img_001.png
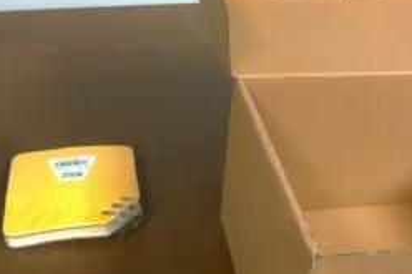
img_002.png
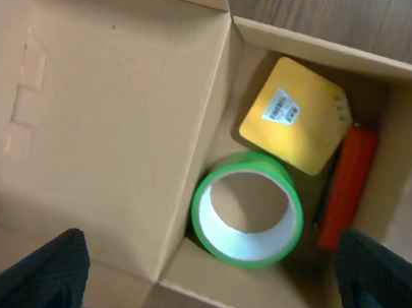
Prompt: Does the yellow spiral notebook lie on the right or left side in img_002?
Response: right

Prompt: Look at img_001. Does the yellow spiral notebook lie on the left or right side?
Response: left

